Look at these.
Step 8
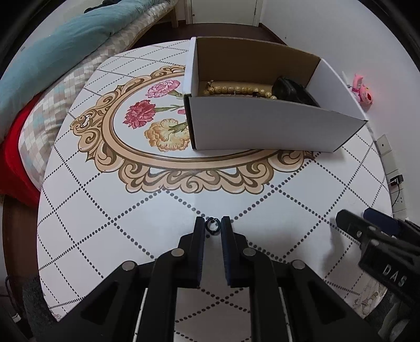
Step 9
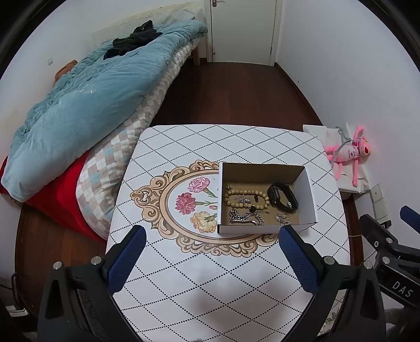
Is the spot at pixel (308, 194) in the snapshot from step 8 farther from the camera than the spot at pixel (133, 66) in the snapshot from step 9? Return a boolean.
false
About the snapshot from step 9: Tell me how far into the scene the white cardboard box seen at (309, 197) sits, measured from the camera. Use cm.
26.1 cm
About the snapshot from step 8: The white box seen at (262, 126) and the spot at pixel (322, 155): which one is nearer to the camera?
the white box seen at (262, 126)
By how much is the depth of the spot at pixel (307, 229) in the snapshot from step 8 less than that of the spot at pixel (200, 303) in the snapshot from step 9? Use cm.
9.7 cm
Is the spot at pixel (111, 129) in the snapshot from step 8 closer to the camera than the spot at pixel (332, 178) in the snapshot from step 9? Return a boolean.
true
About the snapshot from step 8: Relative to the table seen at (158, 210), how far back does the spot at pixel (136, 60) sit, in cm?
9.3 cm
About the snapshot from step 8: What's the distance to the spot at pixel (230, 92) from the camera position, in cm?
18.3 cm
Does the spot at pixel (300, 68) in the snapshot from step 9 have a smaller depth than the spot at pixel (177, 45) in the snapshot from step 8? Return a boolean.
false
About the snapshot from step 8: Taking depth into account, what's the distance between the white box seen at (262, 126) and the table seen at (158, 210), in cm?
11.5 cm
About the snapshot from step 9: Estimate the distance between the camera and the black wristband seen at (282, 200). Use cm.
32.3 cm
